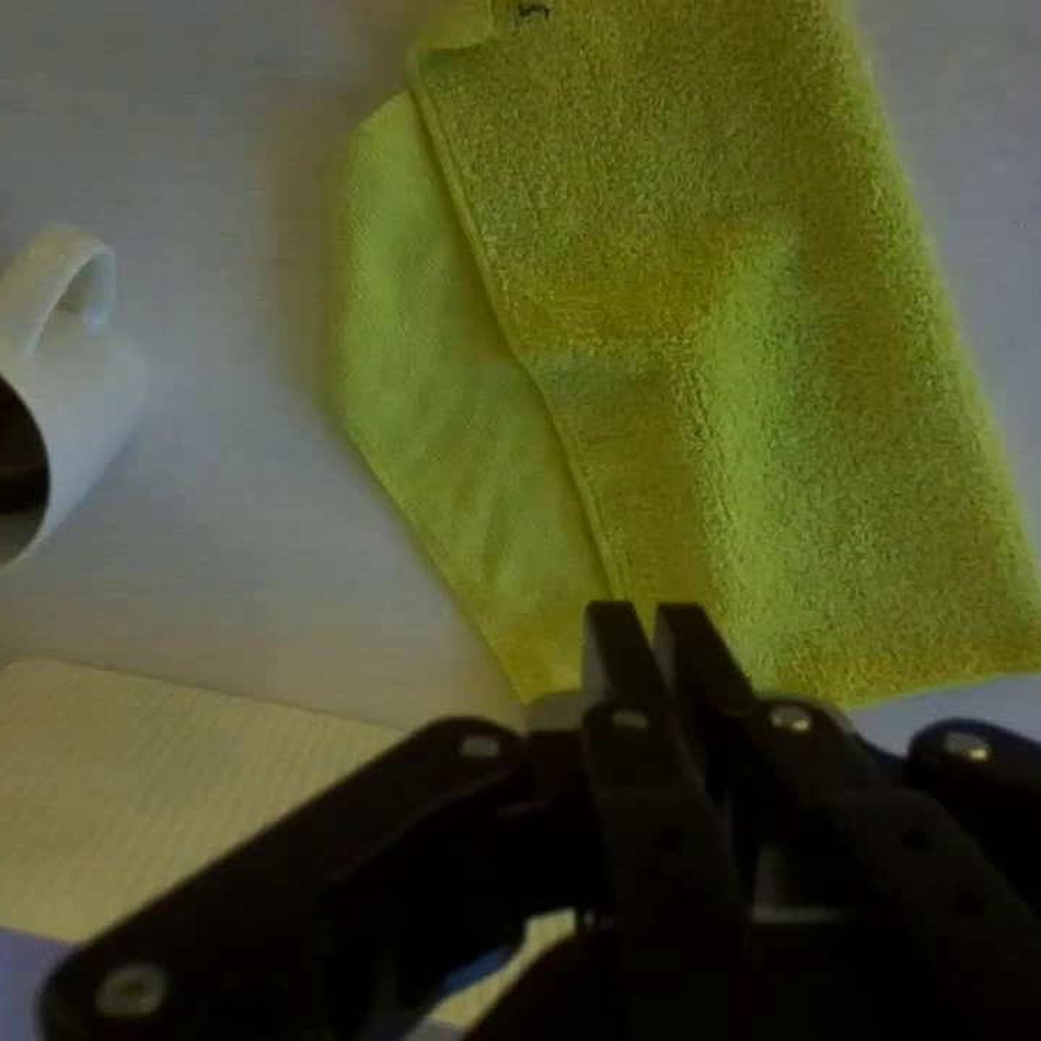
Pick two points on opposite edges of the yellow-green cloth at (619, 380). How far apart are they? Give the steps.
True size ≈ 21.5 cm
Edges: (371, 468), (935, 270)
Size in the image = √((935 - 371)² + (468 - 270)²) = 598 px
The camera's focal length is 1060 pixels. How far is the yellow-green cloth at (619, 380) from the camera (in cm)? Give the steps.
Depth = focal length · true size / size in the image = 1060 · 21.5 / 598 = 38.1 cm
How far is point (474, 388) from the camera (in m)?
0.40
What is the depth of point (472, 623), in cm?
44.1
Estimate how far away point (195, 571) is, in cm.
44.6
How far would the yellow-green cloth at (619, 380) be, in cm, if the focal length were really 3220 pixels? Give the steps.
Depth = focal length · true size / size in the image = 3220 · 21.5 / 598 = 115.8 cm
